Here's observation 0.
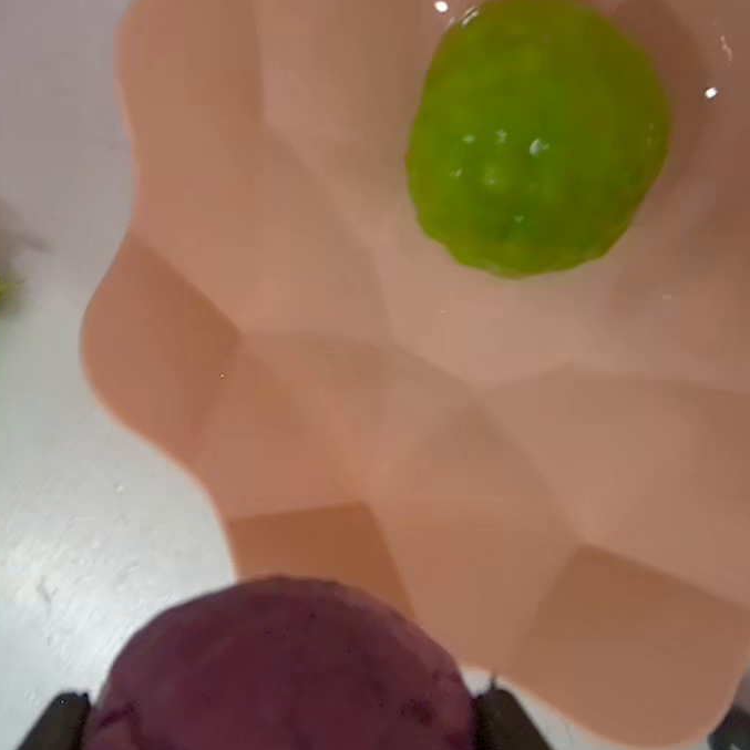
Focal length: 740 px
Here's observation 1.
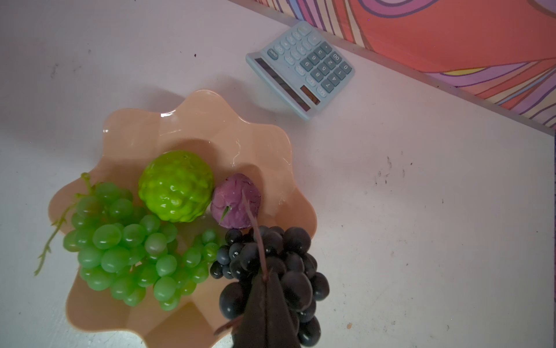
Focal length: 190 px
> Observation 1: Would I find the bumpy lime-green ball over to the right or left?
left
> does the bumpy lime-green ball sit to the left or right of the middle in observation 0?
right
